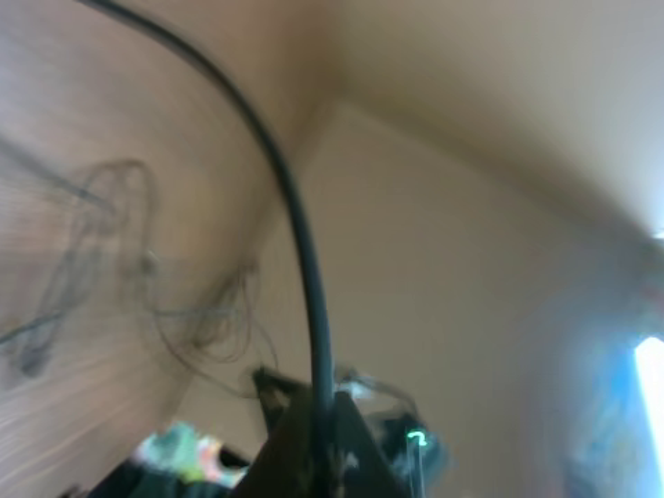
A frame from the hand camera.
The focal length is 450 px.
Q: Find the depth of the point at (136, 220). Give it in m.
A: Roughly 0.399 m from the viewpoint.
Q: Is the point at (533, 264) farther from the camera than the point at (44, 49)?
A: yes
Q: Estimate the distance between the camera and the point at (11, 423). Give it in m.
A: It's about 0.355 m away.
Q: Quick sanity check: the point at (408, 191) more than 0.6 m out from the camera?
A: yes
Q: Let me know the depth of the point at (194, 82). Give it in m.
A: Around 0.379 m.
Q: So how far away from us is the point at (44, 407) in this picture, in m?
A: The camera is 0.395 m from the point at (44, 407).
